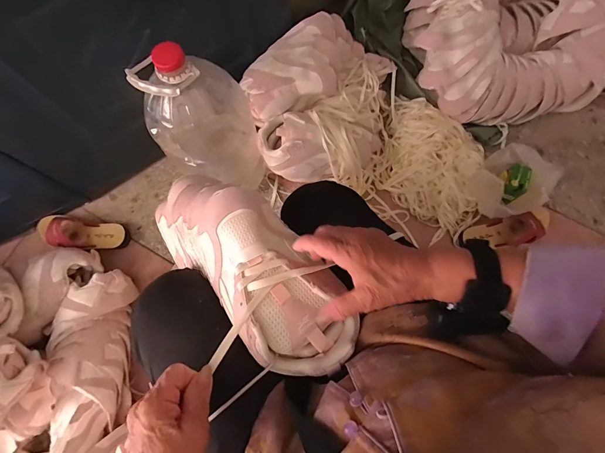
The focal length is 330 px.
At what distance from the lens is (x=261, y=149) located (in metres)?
0.744

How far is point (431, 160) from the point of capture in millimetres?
818

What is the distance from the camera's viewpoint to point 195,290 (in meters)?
0.406

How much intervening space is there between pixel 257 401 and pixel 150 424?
0.386 ft

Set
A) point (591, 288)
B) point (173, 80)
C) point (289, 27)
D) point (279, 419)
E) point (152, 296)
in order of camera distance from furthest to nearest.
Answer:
point (289, 27) > point (173, 80) > point (152, 296) > point (279, 419) > point (591, 288)

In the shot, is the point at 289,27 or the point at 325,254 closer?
the point at 325,254

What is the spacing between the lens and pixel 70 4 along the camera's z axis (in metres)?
0.505

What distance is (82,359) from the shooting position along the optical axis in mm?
664

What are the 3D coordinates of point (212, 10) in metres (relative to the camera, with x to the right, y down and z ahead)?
(-0.180, -0.433, 0.668)

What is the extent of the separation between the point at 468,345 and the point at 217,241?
0.289 metres

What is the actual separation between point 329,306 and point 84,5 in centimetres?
59.6

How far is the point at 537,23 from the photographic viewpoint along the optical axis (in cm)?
87.2

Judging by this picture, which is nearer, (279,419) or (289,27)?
(279,419)

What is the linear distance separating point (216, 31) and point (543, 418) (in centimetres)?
79.5

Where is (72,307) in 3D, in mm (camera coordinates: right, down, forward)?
(-477, 168, 692)

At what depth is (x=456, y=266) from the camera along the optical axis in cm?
29.9

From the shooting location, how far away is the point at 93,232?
84.2 centimetres

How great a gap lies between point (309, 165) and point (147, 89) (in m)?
0.373

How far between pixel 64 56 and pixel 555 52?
107.1 centimetres

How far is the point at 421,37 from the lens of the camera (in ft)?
2.567

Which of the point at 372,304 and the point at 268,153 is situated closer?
the point at 372,304

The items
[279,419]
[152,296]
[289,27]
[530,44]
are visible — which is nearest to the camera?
[279,419]

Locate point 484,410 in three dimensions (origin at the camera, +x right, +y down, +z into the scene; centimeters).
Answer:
(12.0, 12.1, 21.9)
